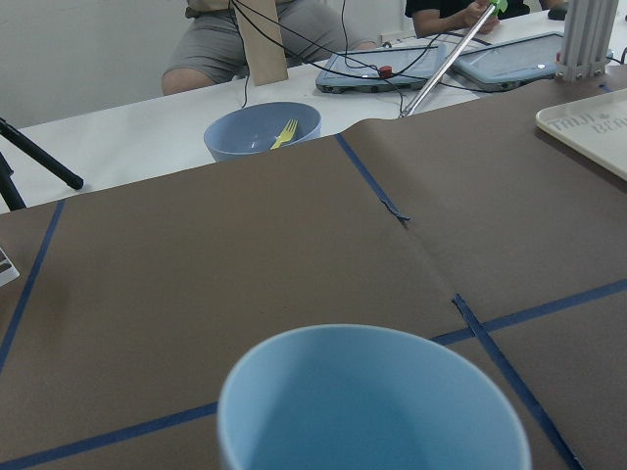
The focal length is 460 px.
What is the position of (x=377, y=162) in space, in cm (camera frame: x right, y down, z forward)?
(8.3, -9.8, 59.1)

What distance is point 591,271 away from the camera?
0.394m

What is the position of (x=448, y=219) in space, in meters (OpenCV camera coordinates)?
(0.141, -0.019, 0.478)

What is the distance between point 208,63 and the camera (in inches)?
51.89

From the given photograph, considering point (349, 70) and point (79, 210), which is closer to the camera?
point (79, 210)

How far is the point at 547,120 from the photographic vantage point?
60.3cm

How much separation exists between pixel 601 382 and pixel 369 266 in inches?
8.03

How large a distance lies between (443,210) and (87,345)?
14.77 inches

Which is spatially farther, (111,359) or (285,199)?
(285,199)

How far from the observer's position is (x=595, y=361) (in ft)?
1.070

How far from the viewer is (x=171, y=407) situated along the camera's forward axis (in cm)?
34.6

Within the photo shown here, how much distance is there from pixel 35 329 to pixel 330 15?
4.211 feet

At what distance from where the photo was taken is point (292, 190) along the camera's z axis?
565 mm

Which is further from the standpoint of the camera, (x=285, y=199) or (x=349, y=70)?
(x=349, y=70)

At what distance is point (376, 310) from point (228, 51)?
3.877 ft

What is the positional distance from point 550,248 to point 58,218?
576 mm

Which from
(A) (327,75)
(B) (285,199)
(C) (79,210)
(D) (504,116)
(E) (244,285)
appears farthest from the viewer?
(A) (327,75)

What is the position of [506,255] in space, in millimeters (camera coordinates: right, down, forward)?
(179, 16, 425)

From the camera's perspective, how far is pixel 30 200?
2.827ft

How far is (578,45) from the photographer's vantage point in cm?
66.3

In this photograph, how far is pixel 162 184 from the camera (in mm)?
625

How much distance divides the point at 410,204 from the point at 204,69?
1007mm

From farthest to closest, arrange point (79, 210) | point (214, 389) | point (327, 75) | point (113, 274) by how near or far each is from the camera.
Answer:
point (327, 75) > point (79, 210) > point (113, 274) > point (214, 389)
